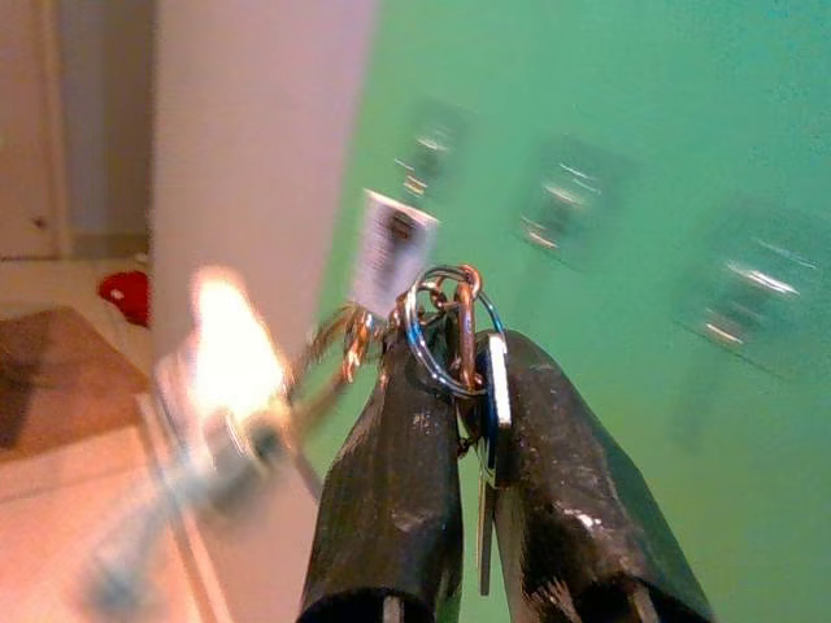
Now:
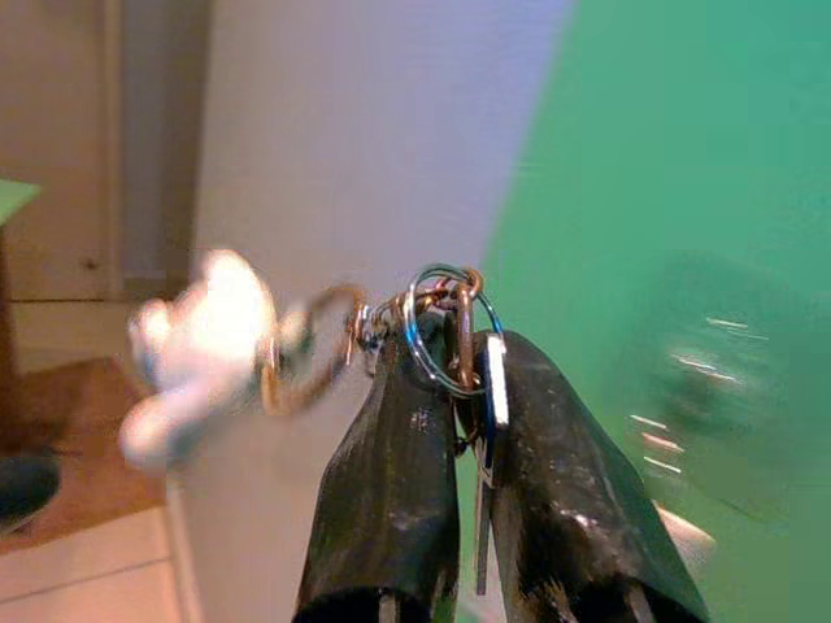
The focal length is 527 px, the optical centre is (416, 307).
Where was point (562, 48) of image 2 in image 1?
[367, 25]
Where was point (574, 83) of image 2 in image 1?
[371, 40]
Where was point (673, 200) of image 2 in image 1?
[398, 80]
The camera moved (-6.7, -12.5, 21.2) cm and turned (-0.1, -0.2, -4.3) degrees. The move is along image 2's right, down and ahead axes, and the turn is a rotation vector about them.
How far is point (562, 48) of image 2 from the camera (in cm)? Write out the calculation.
Match in image 1: (367, 25)
Lens distortion: small
Corrected for the turn = (367, 25) rotated by (0.1, 0.2, 4.3) degrees = (390, 21)
Parallax in x = 390 − 562 = -172 px
Pixels from centre = 390 − 416 = -26 px
Depth = (focal length × move right − pixels from centre × move ahead) ÷ parallax = (527 × (-6.7) − (-26) × 21.2) ÷ (-172) = (-3530.9 − (-551.2)) ÷ (-172) = -2979.7 ÷ (-172) = 17.3 cm
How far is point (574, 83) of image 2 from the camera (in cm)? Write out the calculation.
Match in image 1: (371, 40)
Lens distortion: small
Corrected for the turn = (371, 40) rotated by (0.1, 0.2, 4.3) degrees = (393, 36)
Parallax in x = 393 − 574 = -181 px
Pixels from centre = 393 − 416 = -23 px
Depth = (focal length × move right − pixels from centre × move ahead) ÷ parallax = (527 × (-6.7) − (-23) × 21.2) ÷ (-181) = (-3530.9 − (-487.6)) ÷ (-181) = -3043.3 ÷ (-181) = 16.8 cm
